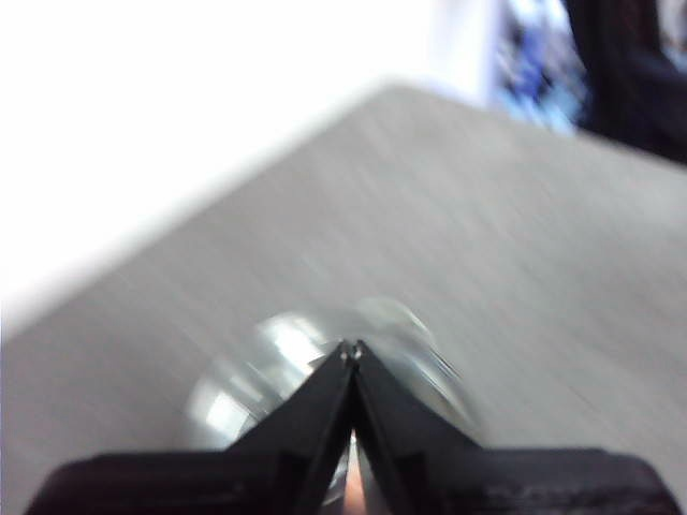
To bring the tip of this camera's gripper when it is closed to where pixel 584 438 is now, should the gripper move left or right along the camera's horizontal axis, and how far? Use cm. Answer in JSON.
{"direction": "right", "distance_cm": 24.7}

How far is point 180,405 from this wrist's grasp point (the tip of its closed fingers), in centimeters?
50.7

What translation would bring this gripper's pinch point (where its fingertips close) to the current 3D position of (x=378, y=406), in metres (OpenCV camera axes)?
(0.005, 0.001, -0.041)

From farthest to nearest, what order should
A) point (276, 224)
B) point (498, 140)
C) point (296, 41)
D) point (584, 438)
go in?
point (498, 140) > point (296, 41) > point (276, 224) > point (584, 438)

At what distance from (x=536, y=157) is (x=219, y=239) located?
1.936 feet

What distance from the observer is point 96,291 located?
28.38 inches

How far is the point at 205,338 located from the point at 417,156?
1.737 ft

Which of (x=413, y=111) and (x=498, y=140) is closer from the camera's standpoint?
(x=498, y=140)

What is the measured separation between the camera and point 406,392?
97 millimetres

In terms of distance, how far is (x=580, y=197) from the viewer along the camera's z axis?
81.4 centimetres

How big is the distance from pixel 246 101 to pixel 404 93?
41.6 centimetres

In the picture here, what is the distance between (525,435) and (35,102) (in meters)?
0.692

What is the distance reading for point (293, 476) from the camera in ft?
0.206

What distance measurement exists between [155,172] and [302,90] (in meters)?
0.340

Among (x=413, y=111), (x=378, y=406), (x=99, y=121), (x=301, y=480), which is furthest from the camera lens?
(x=413, y=111)

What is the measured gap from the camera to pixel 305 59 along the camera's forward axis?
93.0cm

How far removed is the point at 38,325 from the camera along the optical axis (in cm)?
67.9

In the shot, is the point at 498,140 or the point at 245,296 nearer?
the point at 245,296

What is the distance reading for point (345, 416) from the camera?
0.109m

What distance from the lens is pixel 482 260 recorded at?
2.377ft

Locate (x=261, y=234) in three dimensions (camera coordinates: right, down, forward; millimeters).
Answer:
(-148, -39, 798)

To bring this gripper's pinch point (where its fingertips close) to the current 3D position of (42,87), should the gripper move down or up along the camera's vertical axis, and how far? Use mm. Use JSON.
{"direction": "up", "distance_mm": 235}

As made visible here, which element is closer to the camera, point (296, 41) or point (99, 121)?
point (99, 121)

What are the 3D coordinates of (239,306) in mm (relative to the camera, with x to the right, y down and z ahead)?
(-157, 68, 684)

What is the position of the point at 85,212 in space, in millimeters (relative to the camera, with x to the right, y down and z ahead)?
(-388, -66, 714)

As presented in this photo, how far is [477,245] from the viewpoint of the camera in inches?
29.47
